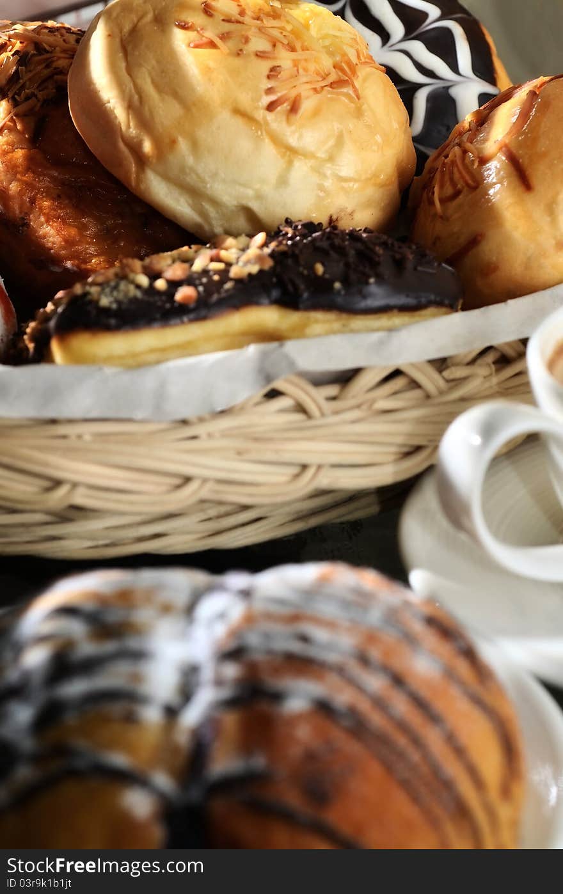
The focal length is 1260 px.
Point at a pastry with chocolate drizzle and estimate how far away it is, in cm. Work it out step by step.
Position in the image: (244, 295)
Opposite edges: (29, 327), (451, 270)
Apparent size = √((451 − 29)² + (327 − 270)²) = 426 px
Physical size ≈ 12.5 cm
Distance = focal length × physical size ÷ apparent size = 1260 × 12.5 ÷ 426 = 37.0 cm
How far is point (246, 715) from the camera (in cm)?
23.6
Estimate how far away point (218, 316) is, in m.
0.36
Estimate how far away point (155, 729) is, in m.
0.24
